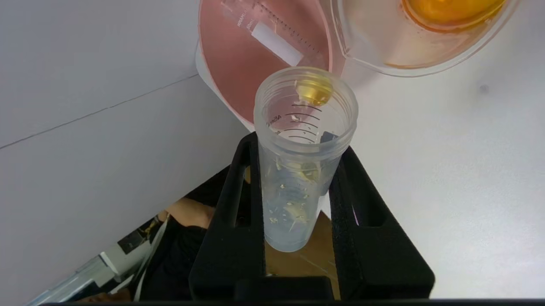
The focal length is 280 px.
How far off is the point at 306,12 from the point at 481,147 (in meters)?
0.195

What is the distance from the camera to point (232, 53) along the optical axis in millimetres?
299

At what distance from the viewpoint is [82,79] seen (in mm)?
304

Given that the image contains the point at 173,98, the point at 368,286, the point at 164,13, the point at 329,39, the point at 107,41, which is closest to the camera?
the point at 368,286

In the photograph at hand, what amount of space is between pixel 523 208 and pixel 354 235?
24.6cm

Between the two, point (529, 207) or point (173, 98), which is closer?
point (529, 207)

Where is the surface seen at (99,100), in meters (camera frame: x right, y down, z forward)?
(-0.215, -0.065, 0.343)

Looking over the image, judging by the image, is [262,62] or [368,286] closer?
[368,286]

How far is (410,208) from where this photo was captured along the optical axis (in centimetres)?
30.5

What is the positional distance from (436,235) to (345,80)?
19.1 centimetres

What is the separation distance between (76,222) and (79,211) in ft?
0.076

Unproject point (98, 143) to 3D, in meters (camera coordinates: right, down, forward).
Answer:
(-0.246, -0.013, 0.389)

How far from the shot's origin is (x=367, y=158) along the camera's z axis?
310mm

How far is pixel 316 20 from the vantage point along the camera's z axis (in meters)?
0.263

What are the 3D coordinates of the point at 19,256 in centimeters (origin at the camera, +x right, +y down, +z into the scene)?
(-35.4, 14.5, 38.6)

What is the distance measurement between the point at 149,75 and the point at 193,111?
15.2 cm

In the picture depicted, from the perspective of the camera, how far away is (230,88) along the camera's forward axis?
0.984 ft

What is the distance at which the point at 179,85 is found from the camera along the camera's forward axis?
1.436ft

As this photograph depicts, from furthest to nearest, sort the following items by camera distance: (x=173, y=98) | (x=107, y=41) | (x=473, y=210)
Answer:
(x=173, y=98)
(x=107, y=41)
(x=473, y=210)

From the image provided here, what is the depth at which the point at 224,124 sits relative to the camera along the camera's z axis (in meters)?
0.659

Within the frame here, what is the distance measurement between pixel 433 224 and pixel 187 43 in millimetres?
379

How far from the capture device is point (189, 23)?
0.357 metres

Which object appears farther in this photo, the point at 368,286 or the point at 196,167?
the point at 196,167
